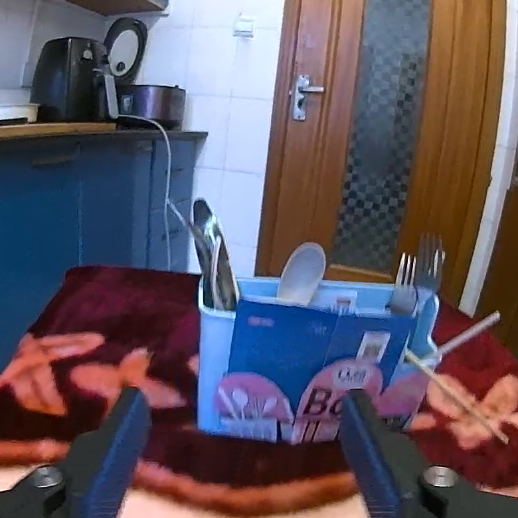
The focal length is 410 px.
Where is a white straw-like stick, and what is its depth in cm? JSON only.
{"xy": [470, 333], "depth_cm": 27.8}
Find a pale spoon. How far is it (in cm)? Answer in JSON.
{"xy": [302, 273], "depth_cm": 30.3}
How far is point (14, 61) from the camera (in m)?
1.070
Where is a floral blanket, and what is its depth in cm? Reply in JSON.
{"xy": [98, 366], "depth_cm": 35.7}
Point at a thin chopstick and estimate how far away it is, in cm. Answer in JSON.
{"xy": [457, 400], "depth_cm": 37.9}
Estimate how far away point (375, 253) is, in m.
1.572
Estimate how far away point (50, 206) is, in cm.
80.7
